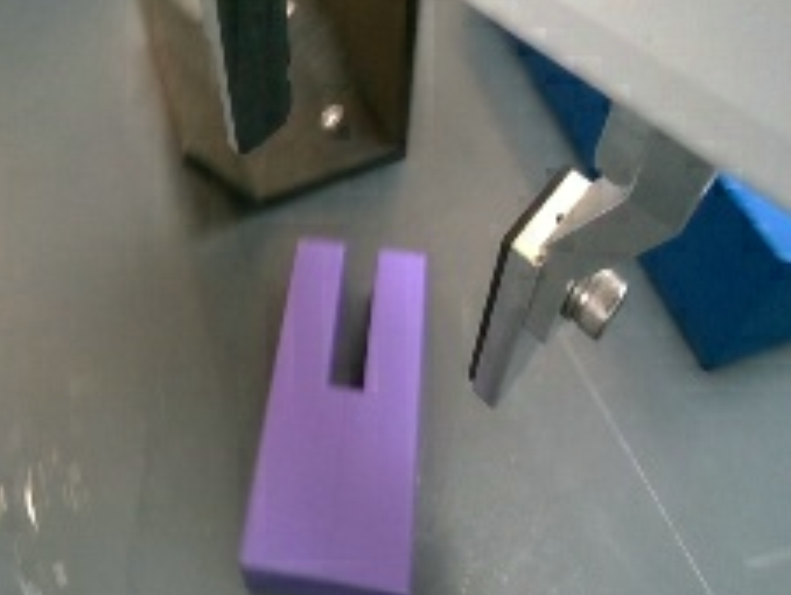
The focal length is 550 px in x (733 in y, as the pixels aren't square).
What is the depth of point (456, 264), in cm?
24.1
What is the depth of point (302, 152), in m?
0.263
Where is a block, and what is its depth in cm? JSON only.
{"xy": [334, 491], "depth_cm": 17.4}
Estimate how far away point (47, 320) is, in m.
0.230
